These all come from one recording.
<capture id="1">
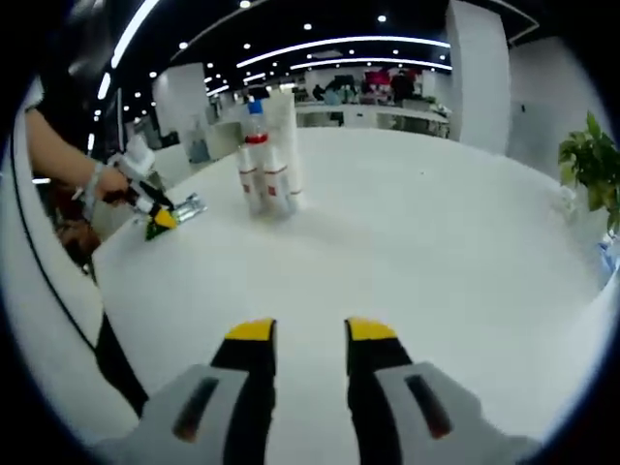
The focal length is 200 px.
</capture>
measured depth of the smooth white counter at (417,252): 23 cm.
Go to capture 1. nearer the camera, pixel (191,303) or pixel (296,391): Pixel (296,391).
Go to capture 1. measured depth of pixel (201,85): 307 cm.
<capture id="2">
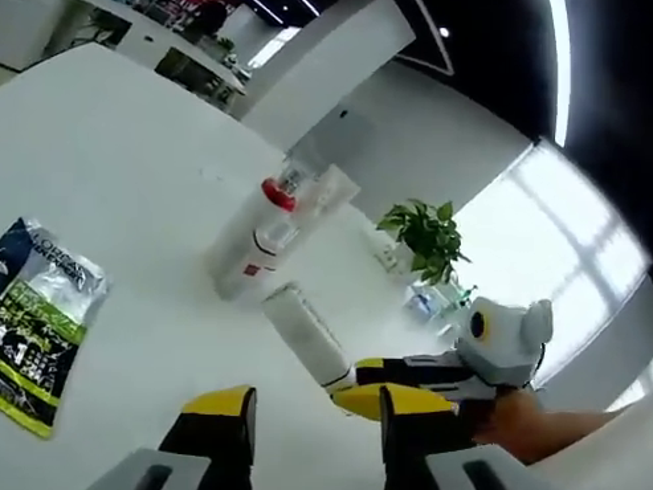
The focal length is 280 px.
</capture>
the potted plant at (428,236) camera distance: 103 cm.
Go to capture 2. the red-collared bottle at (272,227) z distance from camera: 28 cm.
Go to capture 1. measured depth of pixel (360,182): 40 cm.
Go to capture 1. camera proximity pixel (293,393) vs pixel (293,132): Pixel (293,393).
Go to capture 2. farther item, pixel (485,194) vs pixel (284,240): Pixel (485,194).
